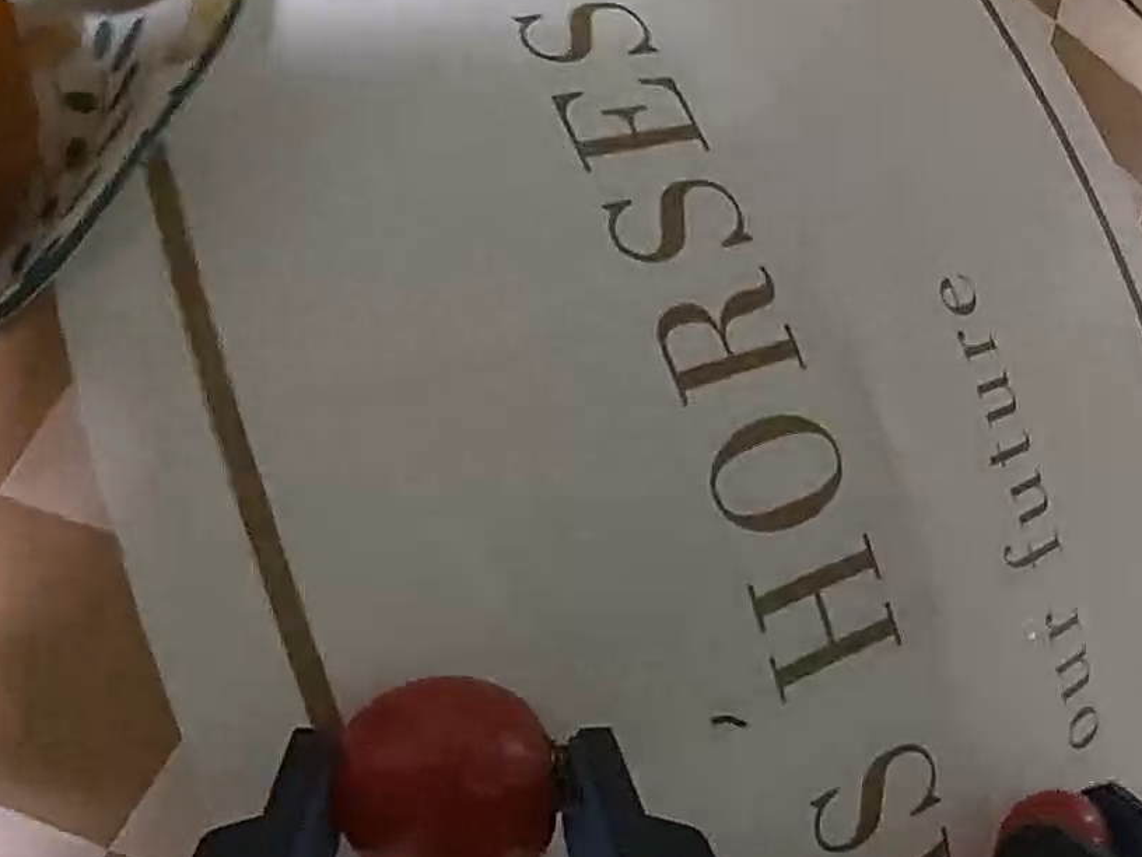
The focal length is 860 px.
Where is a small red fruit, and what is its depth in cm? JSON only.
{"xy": [447, 780], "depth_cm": 10.7}
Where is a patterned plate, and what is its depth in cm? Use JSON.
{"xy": [105, 136], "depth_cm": 11.6}
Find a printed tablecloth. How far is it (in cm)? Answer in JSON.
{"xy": [791, 167], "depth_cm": 15.6}
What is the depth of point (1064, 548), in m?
0.157
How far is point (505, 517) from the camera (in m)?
0.139
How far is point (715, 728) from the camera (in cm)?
14.0
